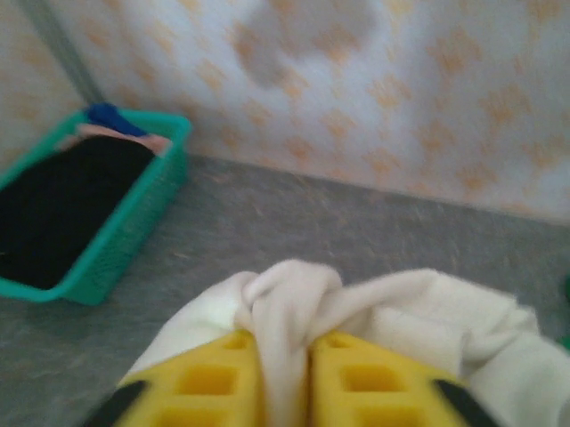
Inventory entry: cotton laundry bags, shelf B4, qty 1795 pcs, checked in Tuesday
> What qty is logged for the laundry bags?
1795 pcs
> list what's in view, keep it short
Cream cloth, teal basket with fabric in it, yellow gripper, patterned backdrop
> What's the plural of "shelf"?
The plural of "shelf" is "shelves".
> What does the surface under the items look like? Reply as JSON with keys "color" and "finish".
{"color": "grey", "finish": "mottled"}
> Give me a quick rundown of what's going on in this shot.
A yellow gripper at the bottom edge has a bunched piece of cream fabric at its jaws. Off to the left is a teal plastic basket holding dark, blue and pinkish cloth. Behind it all is a pale wall or covering with an orange pattern, and the picture is a bit blurry.
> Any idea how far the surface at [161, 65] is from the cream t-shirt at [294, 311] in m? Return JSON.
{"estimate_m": 0.611}
